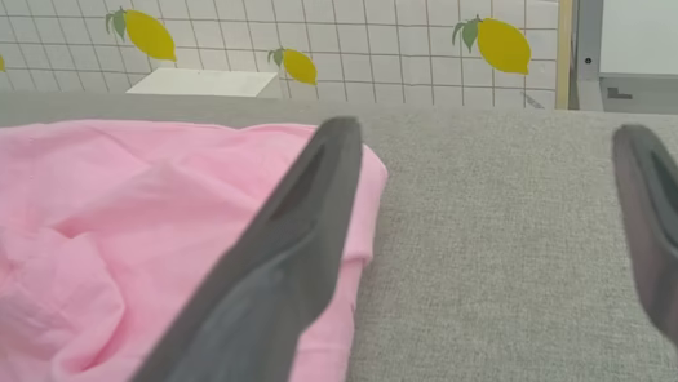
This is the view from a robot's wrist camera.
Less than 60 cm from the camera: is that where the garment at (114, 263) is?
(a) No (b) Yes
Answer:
(b) Yes
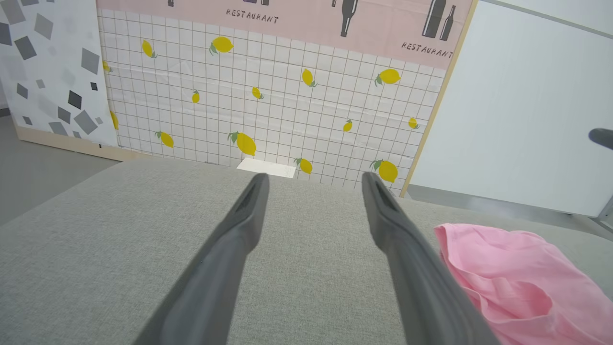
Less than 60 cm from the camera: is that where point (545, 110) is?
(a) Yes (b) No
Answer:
(b) No
